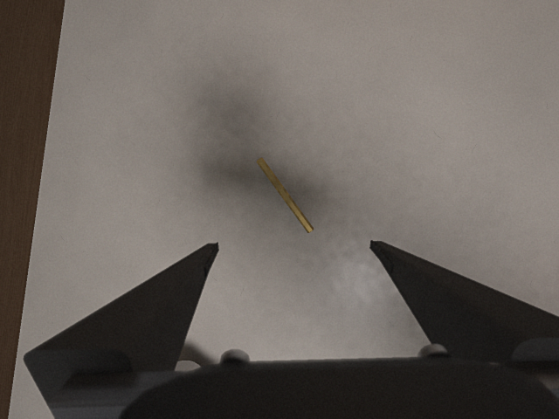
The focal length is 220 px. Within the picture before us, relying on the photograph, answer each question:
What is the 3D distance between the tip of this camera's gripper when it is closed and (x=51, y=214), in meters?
0.266

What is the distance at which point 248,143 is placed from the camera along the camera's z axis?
0.200m

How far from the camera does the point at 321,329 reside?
0.198 m

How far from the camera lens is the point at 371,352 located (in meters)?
0.194

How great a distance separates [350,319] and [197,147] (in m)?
0.207

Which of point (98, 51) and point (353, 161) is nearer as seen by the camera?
point (353, 161)

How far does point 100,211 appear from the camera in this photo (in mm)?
220

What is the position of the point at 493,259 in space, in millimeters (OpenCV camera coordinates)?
(174, 41, 180)

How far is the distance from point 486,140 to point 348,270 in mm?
152

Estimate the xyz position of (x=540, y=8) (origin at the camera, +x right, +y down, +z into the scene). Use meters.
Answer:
(0.199, -0.154, 0.169)

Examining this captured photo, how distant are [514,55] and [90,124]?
0.373 meters

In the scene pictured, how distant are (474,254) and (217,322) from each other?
0.231m

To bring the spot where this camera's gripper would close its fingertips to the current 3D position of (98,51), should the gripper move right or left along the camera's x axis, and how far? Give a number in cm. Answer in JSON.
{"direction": "left", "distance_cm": 18.2}

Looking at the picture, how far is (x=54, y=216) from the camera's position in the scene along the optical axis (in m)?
0.226

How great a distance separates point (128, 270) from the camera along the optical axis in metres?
0.218

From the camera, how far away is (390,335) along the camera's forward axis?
191 millimetres

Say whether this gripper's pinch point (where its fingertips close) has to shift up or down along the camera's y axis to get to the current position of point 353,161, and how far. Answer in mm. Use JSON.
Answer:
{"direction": "up", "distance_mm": 59}

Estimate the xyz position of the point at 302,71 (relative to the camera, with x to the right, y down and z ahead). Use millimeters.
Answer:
(20, -120, 191)

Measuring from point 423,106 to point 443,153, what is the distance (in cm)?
4.1

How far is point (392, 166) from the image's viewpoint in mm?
186

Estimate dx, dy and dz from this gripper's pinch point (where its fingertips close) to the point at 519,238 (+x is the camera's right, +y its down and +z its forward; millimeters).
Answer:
(184, 5, 65)

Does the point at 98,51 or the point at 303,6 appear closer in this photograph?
the point at 303,6

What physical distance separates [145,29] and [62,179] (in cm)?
16.7

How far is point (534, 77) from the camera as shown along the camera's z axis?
171 mm

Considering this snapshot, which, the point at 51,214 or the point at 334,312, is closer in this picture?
the point at 334,312
